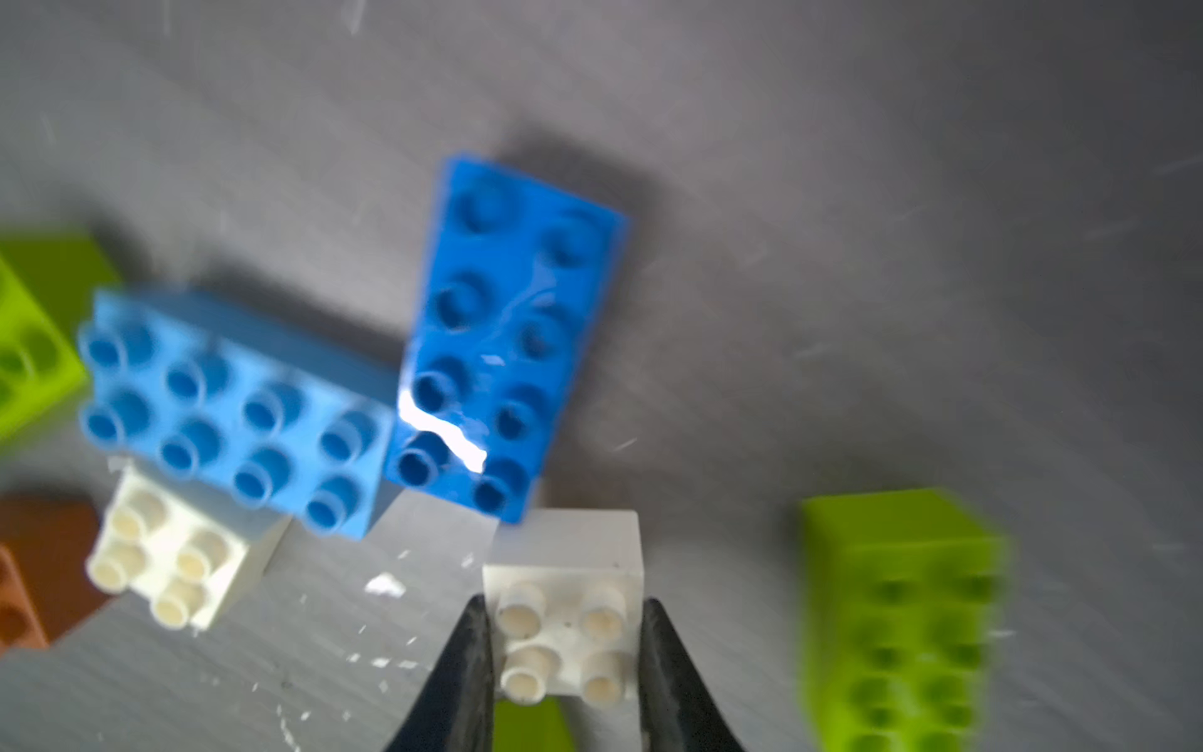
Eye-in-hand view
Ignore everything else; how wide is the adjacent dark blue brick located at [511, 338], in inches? About 1.2 inches.
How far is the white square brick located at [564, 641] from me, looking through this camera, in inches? About 3.3 inches.
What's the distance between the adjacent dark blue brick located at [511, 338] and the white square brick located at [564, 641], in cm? About 5.7 centimeters.
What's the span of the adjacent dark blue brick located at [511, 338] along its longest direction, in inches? About 2.4 inches.
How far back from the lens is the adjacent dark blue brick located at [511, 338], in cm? About 7.8 centimeters.
